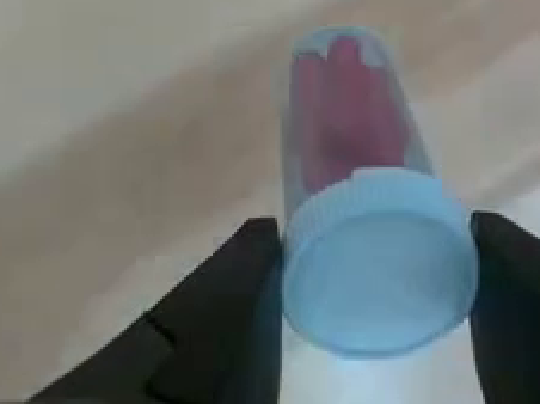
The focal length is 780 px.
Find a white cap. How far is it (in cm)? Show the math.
Position in the image: (381, 271)
Edges: (379, 168), (379, 357)
Size in pixels = 357 - 168 = 189 px
Real size: about 2.5 cm
Distance = focal length * real size / size in pixels = 780 * 2.5 / 189 = 10.3 cm
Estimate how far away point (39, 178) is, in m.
0.211
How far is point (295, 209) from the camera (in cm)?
10.7
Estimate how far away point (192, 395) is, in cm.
6.1
